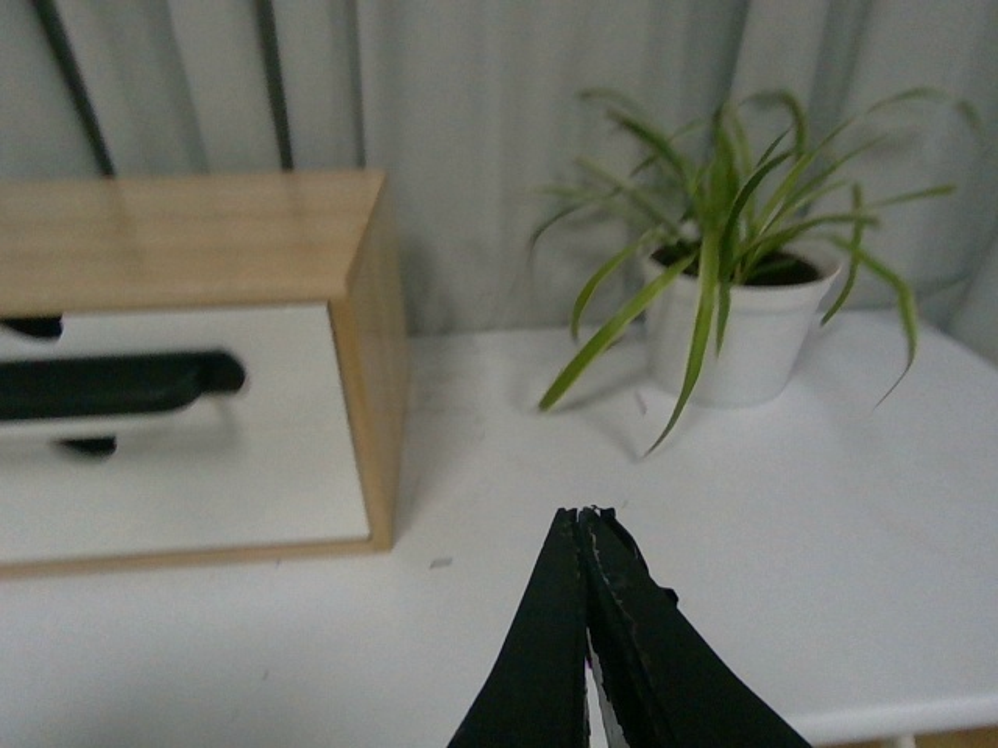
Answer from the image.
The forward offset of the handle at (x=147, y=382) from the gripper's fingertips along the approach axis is 20.4cm.
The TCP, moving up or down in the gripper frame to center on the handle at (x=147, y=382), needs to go 9.3cm down.
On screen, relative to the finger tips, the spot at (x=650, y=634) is lower.
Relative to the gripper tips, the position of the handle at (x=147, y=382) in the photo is higher.
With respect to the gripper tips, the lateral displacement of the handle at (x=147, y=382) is 19.4cm left.
